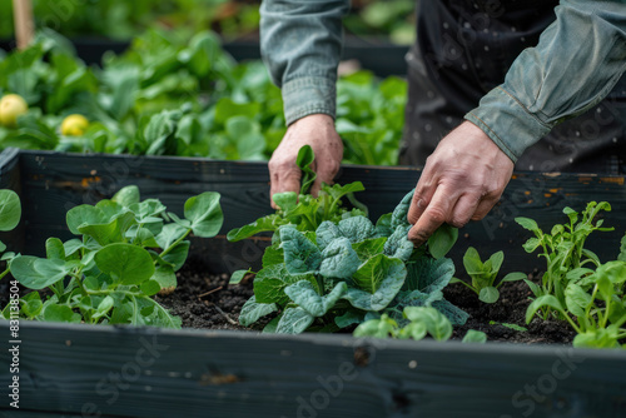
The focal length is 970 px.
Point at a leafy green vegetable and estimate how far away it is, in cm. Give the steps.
Location: (341, 265)
Endpoints: (228, 235), (451, 275)
Span in pixels = √((451 − 228)² + (275 − 235)²) = 227 px
Real span ≈ 25.6 cm
Distance = focal length × real span / span in pixels = 970 × 25.6 / 227 = 109.4 cm
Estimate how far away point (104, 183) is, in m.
1.383
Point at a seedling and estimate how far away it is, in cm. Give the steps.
Location: (486, 274)
Endpoints: (463, 263), (521, 279)
Span in pixels = √((521 − 463)² + (279 − 263)²) = 60 px
Real span ≈ 7.4 cm
Distance = focal length × real span / span in pixels = 970 × 7.4 / 60 = 119.6 cm
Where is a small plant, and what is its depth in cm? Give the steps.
Location: (416, 327)
Endpoints: (359, 324), (486, 336)
Span in pixels = √((486 − 359)² + (336 − 324)²) = 128 px
Real span ≈ 12.8 cm
Distance = focal length × real span / span in pixels = 970 × 12.8 / 128 = 97.0 cm
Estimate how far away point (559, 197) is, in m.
1.286
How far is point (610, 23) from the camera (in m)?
1.090
